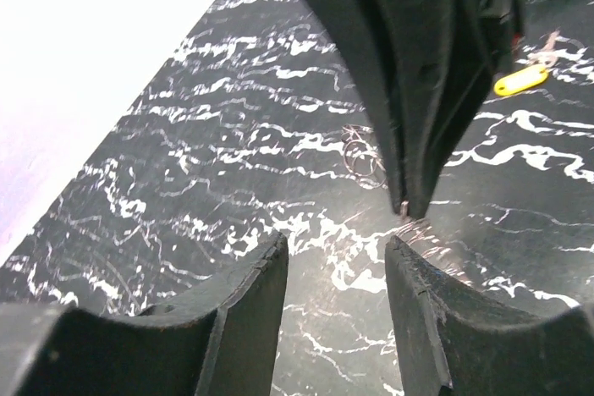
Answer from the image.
> Quick one: lateral offset from the jaws to the yellow tag, in millimeters? Answer in JSON. Positive means right.
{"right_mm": 189}
> Let me know the depth of the yellow tag. [millimeters] Answer in JSON.
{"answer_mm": 356}
